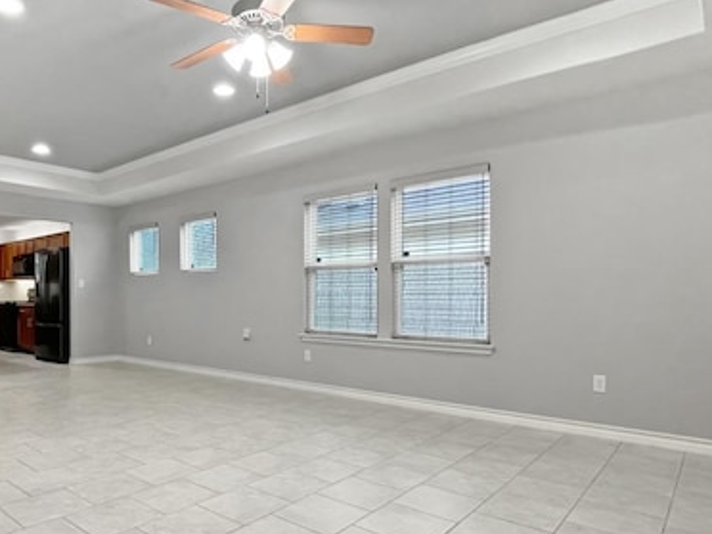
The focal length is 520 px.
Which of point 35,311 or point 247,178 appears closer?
point 247,178

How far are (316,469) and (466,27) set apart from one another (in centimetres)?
302

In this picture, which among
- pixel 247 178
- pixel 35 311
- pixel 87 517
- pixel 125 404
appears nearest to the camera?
pixel 87 517

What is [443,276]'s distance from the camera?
4.89m

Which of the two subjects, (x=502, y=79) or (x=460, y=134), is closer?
(x=502, y=79)

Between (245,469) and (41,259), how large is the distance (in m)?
6.59

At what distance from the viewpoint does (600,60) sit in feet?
12.4

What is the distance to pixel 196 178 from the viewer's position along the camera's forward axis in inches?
248

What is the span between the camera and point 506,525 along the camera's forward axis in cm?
237

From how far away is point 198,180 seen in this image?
638 centimetres

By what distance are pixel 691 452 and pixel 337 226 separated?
3.40m

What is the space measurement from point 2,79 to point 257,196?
2860mm

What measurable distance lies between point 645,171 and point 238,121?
3550mm

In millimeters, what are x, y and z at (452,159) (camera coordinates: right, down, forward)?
(763, -883, 4845)

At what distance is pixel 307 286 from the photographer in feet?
18.7

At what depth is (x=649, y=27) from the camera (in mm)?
3641

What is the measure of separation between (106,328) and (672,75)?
729cm

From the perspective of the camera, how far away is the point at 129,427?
3702mm

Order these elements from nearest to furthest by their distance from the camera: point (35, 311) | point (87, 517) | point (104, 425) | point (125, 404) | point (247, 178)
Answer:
point (87, 517)
point (104, 425)
point (125, 404)
point (247, 178)
point (35, 311)

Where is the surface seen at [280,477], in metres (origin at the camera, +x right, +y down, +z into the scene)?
(-0.43, 1.20, 2.80)

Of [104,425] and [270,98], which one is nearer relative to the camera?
[104,425]

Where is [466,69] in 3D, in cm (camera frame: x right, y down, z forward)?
(74, -140, 422)

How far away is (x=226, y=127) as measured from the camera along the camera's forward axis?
561 cm
